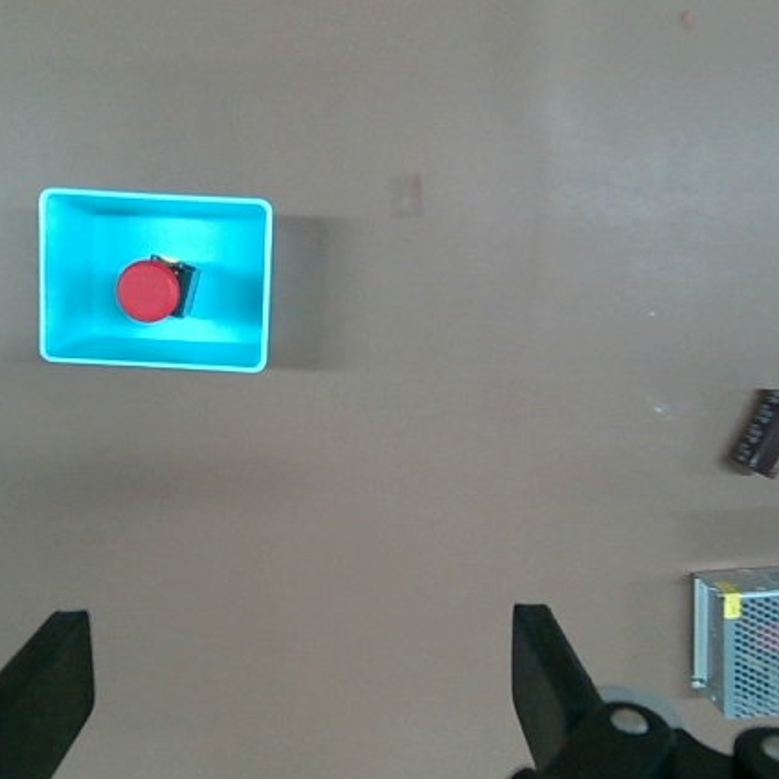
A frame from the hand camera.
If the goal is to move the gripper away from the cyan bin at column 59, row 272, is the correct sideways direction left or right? Right.
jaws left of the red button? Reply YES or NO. NO.
